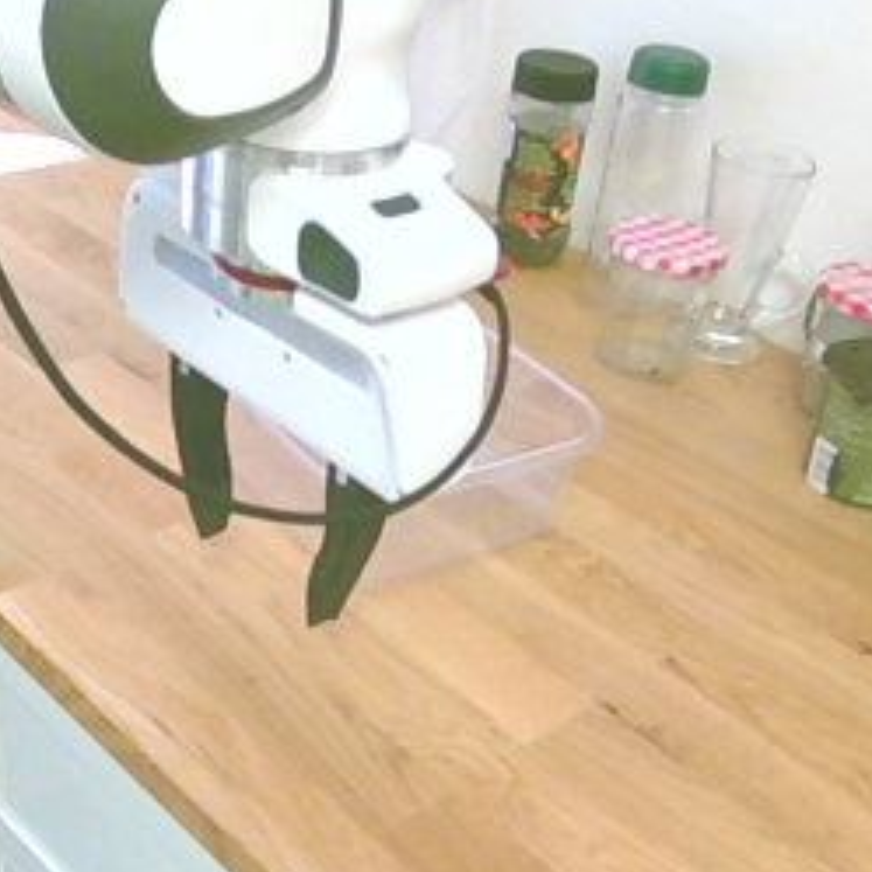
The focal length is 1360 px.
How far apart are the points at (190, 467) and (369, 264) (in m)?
0.20
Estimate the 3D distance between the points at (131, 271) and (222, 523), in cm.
13.0
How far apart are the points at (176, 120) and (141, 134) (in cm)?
1.2
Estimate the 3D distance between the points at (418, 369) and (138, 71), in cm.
15.0
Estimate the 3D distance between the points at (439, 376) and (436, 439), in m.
0.03
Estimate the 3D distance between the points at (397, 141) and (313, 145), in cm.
3.9
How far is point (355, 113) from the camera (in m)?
0.49
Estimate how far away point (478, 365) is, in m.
0.52
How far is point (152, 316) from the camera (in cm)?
61.6
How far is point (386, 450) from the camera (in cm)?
52.9
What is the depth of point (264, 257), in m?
0.51
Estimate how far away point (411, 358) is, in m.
0.50
